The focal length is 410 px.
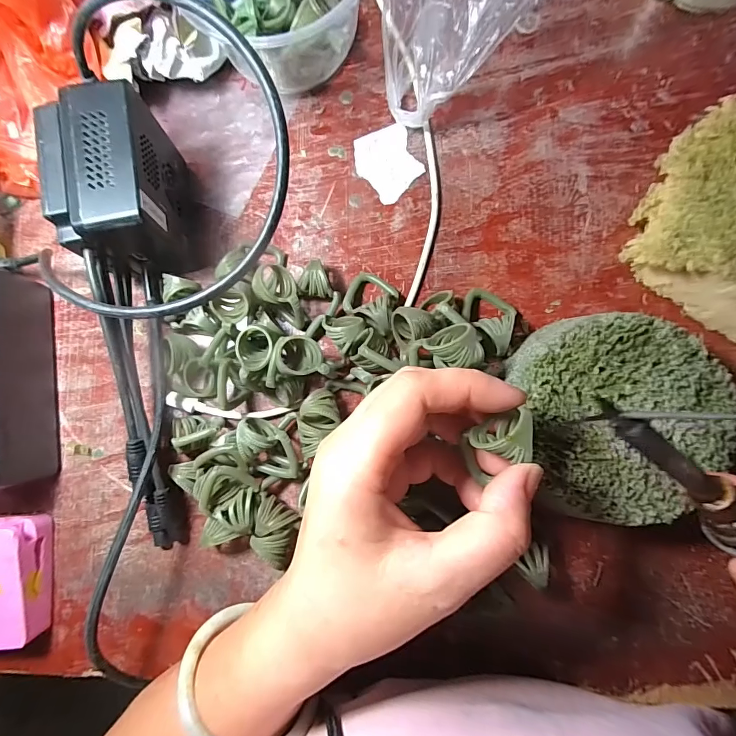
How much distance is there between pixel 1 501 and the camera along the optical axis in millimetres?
250

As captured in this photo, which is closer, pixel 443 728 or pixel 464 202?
pixel 443 728

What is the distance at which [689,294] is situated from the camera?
23.8cm

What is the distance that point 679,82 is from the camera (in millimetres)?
265

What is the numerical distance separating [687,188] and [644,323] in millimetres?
78

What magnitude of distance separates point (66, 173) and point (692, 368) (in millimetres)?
316

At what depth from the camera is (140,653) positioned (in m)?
0.24

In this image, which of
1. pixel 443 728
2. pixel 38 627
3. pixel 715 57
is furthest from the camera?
pixel 715 57

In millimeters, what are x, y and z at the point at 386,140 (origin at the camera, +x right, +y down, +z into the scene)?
(11, -147, 269)

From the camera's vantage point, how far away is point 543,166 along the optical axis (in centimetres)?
26.3

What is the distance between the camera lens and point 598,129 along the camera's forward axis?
0.27 meters

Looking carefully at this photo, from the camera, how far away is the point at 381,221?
0.863 feet

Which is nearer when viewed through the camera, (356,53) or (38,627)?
(38,627)

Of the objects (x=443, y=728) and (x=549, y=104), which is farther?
(x=549, y=104)

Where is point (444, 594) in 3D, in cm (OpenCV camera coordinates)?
(2.6, 7.8, 14.1)

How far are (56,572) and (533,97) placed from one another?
426 millimetres

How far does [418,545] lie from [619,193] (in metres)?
0.24

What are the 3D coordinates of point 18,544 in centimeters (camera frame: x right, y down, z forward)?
(-20.3, 10.2, 22.0)

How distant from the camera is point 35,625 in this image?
22.6 cm

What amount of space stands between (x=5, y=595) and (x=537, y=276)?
36.5cm

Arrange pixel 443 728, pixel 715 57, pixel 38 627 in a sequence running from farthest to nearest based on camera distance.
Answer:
pixel 715 57 → pixel 38 627 → pixel 443 728

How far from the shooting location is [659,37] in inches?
10.61

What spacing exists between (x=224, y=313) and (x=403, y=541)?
157 millimetres
